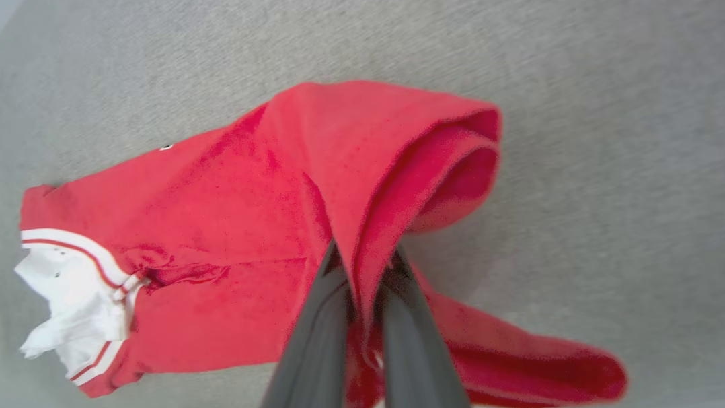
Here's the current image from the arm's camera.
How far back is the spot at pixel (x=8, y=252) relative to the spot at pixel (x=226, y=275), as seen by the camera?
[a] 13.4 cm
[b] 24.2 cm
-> a
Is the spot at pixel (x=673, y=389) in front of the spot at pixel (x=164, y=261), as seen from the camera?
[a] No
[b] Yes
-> b
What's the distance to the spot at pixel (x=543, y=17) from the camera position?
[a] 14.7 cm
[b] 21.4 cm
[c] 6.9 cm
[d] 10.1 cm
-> a
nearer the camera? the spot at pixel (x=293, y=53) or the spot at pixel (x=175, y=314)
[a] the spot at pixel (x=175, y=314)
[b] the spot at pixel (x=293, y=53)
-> b
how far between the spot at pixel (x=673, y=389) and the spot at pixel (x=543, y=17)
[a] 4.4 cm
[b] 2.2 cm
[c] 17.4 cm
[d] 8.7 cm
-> c
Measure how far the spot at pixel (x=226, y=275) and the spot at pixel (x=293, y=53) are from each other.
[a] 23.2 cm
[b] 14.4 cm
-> b
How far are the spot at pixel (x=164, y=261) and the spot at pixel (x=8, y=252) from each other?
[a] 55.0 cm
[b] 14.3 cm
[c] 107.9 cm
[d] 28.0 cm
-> d
